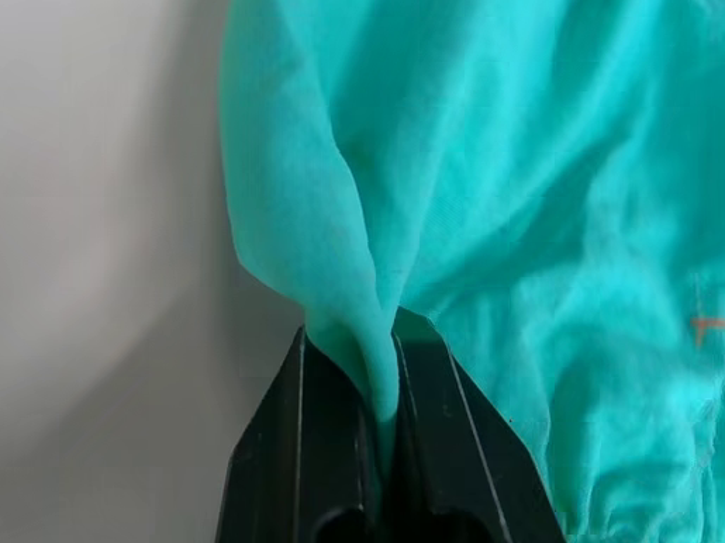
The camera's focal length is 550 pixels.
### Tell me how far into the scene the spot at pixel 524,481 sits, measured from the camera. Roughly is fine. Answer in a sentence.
That's 62 mm.

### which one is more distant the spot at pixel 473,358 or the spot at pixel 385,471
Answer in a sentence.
It's the spot at pixel 473,358.

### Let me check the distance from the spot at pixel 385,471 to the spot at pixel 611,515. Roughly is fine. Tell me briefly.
Approximately 71 mm.

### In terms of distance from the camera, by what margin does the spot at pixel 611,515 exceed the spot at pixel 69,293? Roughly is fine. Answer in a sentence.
The gap is 31 mm.

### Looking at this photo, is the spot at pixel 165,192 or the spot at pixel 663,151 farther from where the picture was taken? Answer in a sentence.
That's the spot at pixel 663,151.

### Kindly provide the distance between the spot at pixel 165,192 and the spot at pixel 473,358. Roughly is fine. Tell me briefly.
About 60 mm.

